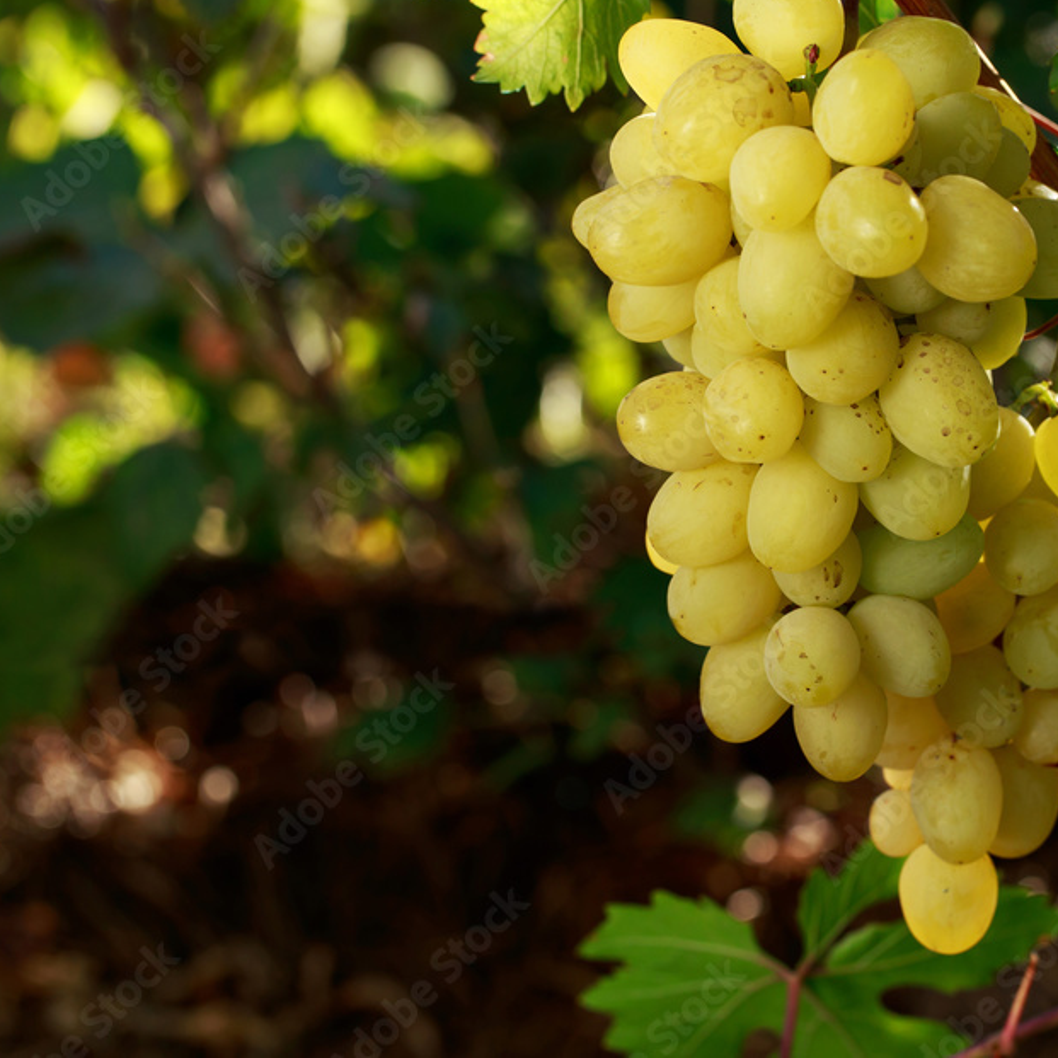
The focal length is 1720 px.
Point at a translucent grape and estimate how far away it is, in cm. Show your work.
Position in the image: (973, 242)
Edges: (922, 191), (1021, 290)
Size in the image = √((1021 − 922)² + (290 − 191)²) = 140 px
Physical size ≈ 2.2 cm
Distance from the camera = focal length × physical size ÷ size in the image = 1720 × 2.2 ÷ 140 = 27.0 cm
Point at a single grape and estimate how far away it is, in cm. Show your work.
Position in the image: (948, 900)
Edges: (907, 859), (982, 936)
Size in the image = √((982 − 907)² + (936 − 859)²) = 107 px
Physical size ≈ 2.1 cm
Distance from the camera = focal length × physical size ÷ size in the image = 1720 × 2.1 ÷ 107 = 33.8 cm
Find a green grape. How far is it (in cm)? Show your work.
Position in the image: (661, 232)
Edges: (590, 247), (731, 217)
Size in the image = √((731 − 590)² + (247 − 217)²) = 144 px
Physical size ≈ 2.4 cm
Distance from the camera = focal length × physical size ÷ size in the image = 1720 × 2.4 ÷ 144 = 28.7 cm
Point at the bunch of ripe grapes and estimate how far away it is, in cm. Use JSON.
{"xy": [900, 438], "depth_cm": 28.5}
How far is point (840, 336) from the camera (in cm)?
27.9
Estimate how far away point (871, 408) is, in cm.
28.8
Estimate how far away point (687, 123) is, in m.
0.278
